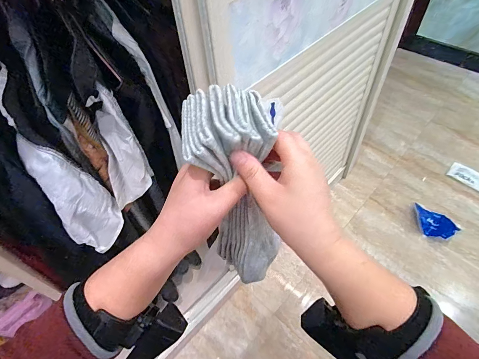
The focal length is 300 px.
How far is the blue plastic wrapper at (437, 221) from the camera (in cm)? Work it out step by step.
Edge pixels: (414, 208), (460, 229)
Real size ≈ 25.7 cm
Apparent size = sqrt((460 - 414)^2 + (229 - 208)^2) = 51 px
Depth = focal length * real size / apparent size = 300 * 25.7 / 51 = 151.2 cm
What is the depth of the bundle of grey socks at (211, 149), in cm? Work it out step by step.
Edge pixels: (245, 89), (244, 283)
Real size ≈ 19.3 cm
Apparent size = sqrt((245 - 244)^2 + (283 - 89)^2) = 194 px
Depth = focal length * real size / apparent size = 300 * 19.3 / 194 = 29.8 cm
